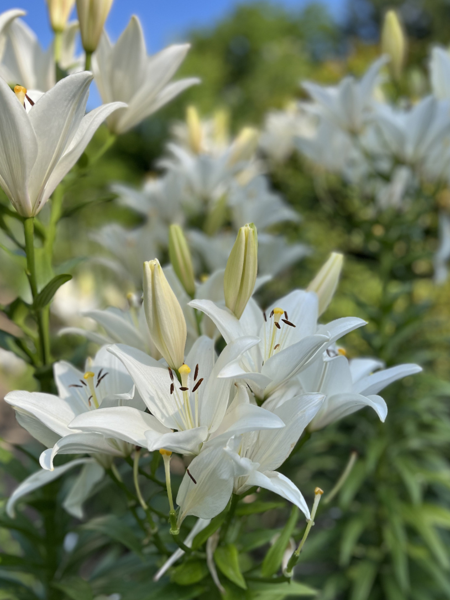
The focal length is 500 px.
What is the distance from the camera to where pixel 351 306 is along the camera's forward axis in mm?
2123

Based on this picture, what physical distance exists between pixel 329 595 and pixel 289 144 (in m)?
1.74

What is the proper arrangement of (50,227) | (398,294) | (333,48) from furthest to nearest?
(333,48) > (398,294) > (50,227)

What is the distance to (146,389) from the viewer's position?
0.49 m

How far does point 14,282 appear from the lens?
14.2ft

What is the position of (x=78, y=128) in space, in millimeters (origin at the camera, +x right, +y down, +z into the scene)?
(-150, -175, 516)

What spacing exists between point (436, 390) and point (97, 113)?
1.02 meters

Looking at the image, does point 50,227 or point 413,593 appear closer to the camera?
point 50,227

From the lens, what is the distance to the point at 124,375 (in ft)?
1.95

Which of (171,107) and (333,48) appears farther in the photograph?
(333,48)

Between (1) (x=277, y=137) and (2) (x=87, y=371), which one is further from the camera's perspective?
(1) (x=277, y=137)

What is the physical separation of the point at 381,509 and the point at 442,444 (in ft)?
1.29

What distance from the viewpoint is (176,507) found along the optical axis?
711 millimetres

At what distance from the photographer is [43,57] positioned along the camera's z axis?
0.77m

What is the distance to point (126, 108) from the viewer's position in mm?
737

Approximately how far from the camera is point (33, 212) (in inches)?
21.1

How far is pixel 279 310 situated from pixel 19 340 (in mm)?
348

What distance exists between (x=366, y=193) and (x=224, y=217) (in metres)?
0.47

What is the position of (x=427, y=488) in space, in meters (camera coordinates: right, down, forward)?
(0.66, 0.62, 1.64)

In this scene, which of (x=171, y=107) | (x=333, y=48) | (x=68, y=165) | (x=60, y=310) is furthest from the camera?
(x=333, y=48)

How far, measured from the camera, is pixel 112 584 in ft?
2.48

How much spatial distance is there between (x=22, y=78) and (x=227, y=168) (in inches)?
22.6

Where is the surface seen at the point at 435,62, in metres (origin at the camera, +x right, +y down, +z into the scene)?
(0.49, -0.55, 1.17)
